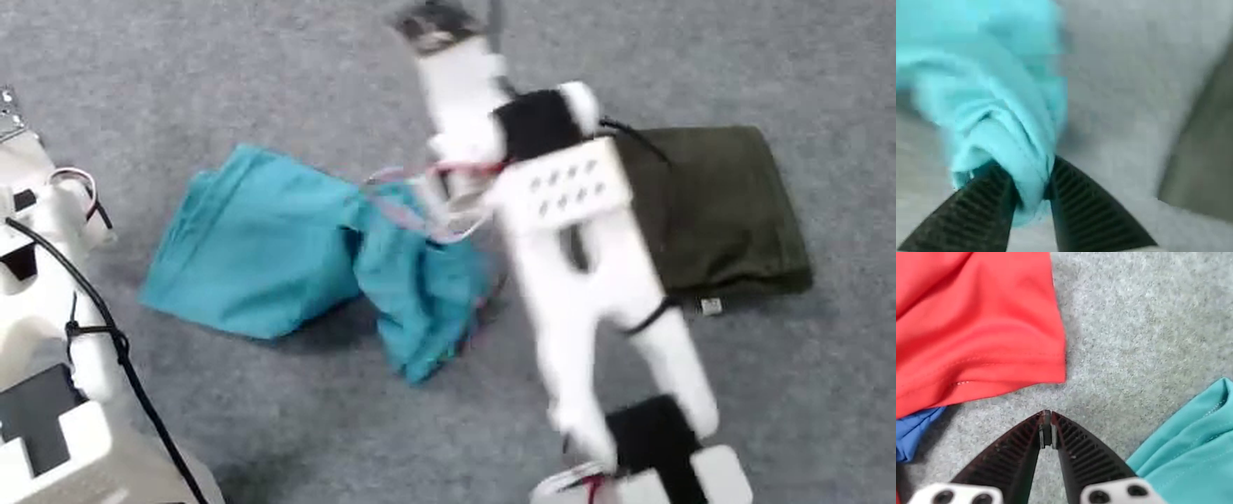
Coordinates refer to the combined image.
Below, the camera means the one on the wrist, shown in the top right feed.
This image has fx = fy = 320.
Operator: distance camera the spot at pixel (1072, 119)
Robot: 239 mm.
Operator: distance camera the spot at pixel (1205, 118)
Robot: 227 mm.
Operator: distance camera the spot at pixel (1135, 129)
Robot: 242 mm.
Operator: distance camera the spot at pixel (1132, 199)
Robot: 257 mm.
